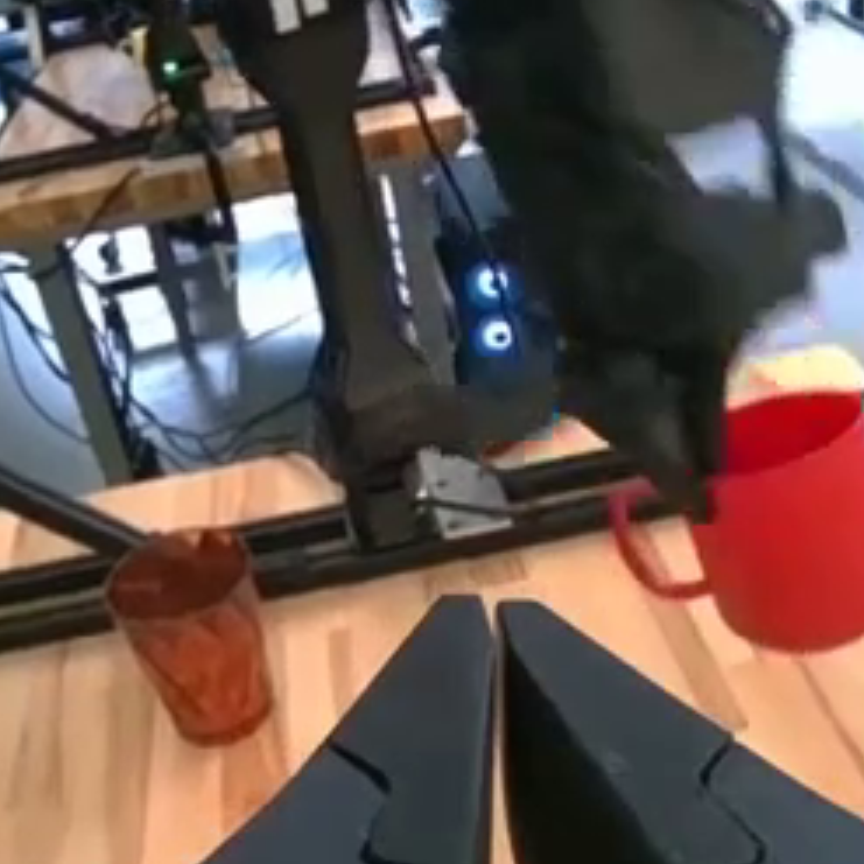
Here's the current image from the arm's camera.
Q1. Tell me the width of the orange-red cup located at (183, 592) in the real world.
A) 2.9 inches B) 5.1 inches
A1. A

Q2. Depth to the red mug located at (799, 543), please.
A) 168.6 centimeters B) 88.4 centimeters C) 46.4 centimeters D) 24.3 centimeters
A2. C

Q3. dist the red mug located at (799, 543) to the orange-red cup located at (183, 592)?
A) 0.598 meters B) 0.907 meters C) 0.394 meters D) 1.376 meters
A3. C

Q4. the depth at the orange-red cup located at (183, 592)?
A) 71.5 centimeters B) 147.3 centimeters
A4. A

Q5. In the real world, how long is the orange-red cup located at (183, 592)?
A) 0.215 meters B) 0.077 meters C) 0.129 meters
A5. C

